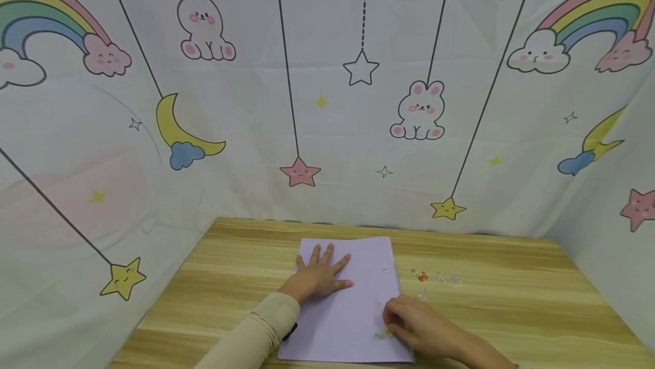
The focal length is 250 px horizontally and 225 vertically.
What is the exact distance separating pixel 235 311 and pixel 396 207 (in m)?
0.485

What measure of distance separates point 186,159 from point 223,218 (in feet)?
0.783

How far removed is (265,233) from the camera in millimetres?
732

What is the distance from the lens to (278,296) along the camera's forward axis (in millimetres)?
436

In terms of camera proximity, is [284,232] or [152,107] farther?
[284,232]

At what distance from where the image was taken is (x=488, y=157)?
56.4cm

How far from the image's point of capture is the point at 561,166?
22.63 inches

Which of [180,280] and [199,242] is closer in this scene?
[180,280]

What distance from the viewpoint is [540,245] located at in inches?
27.10

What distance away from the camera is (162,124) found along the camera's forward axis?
55.9 centimetres

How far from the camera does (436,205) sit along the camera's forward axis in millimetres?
684

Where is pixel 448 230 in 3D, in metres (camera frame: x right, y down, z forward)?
(0.339, 0.148, 0.726)

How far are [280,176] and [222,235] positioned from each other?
0.872 ft

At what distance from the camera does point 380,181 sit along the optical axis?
663mm

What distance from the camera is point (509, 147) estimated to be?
543mm

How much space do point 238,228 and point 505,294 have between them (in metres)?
0.705

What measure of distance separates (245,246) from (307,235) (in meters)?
0.174

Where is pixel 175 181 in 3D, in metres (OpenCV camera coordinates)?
(-0.375, -0.007, 0.602)

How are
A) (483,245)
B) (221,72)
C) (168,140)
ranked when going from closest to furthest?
(221,72) < (168,140) < (483,245)

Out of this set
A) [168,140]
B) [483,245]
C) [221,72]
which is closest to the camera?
[221,72]

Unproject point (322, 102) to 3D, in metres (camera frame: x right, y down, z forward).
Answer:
(-0.019, -0.192, 0.527)

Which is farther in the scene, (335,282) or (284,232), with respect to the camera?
(284,232)

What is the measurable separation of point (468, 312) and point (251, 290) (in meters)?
0.479
